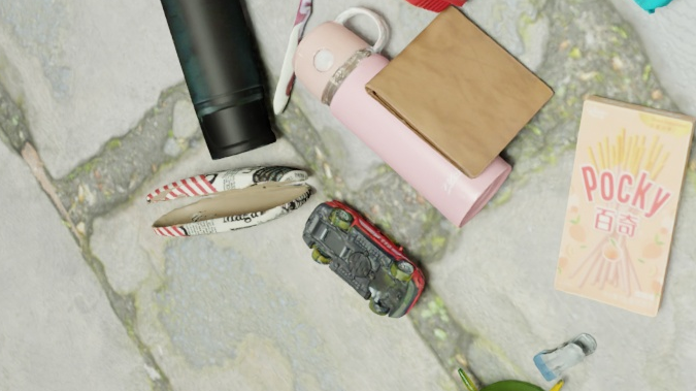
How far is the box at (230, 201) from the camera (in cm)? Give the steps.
Edges: (155, 221), (313, 193)
Real span across the view: about 14.5 cm
Span in the image = sqrt((313 - 155)^2 + (221 - 193)^2) = 160 px
Focal length: about 950 px
Depth = focal length * real span / span in the image = 950 * 14.5 / 160 = 86.1 cm
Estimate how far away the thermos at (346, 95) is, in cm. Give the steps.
Edges: (315, 26), (495, 194)
Real span across the view: about 20.1 cm
Span in the image = sqrt((495 - 315)^2 + (194 - 26)^2) = 246 px
Depth = focal length * real span / span in the image = 950 * 20.1 / 246 = 77.6 cm
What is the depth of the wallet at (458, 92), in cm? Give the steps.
Edges: (407, 45), (514, 138)
Real span across the view: about 11.1 cm
Span in the image = sqrt((514 - 407)^2 + (138 - 45)^2) = 142 px
Depth = focal length * real span / span in the image = 950 * 11.1 / 142 = 74.3 cm
